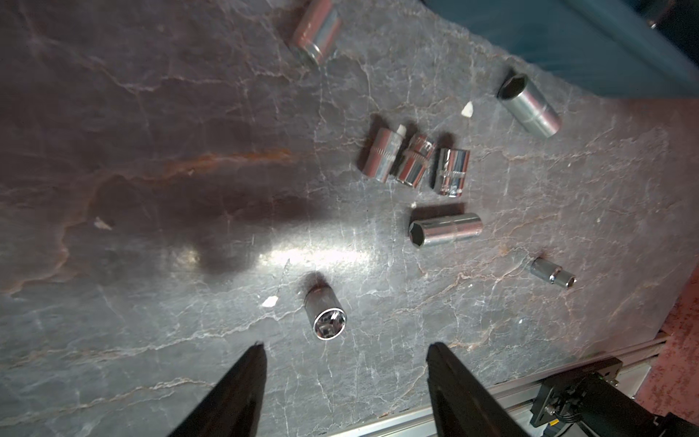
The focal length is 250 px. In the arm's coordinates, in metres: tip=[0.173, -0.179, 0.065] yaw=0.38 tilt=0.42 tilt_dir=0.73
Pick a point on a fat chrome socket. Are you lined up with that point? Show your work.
Fat chrome socket: at (547, 270)
Spot straight below the gripper: (309, 278)
Error right in the picture ≈ 0.211 m
Error up in the picture ≈ -0.036 m (as if seen from straight overhead; perspective puts the point's pixel above the landing spot)
Picture right, in the arm's axes = (cos(yaw), sin(yaw)) = (cos(0.38), sin(0.38)) = (0.929, 0.371)
Picture up, in the arm's axes = (-sin(yaw), cos(yaw)) = (-0.371, 0.929)
Move = error right × picture right + error up × picture up = 0.211 × (0.929, 0.371) + (-0.036) × (-0.371, 0.929) = (0.209, 0.045) m
Target = tip + move = (0.173, -0.179) + (0.209, 0.045) = (0.382, -0.134) m
Length of the move = √(0.209² + 0.045²) = 0.214 m
Lined up (within 0.02 m)? 0.214 ≥ 0.02, so no
